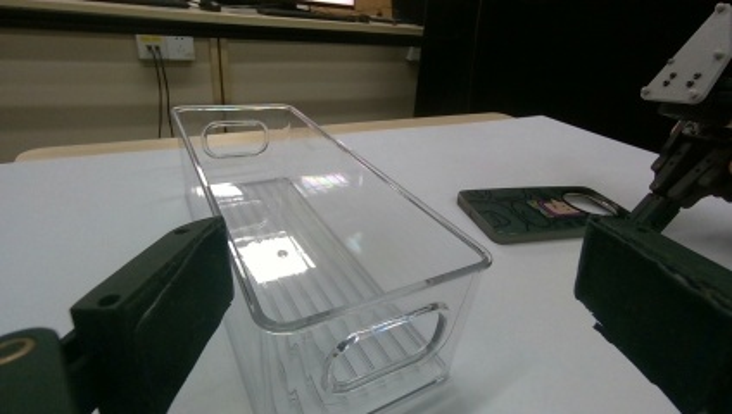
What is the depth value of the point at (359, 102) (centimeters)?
192.6
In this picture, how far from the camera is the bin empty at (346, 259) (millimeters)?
264
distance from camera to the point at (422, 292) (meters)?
0.140
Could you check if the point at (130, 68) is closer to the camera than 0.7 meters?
No.
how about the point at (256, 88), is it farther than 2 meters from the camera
No.
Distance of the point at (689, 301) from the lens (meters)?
0.062
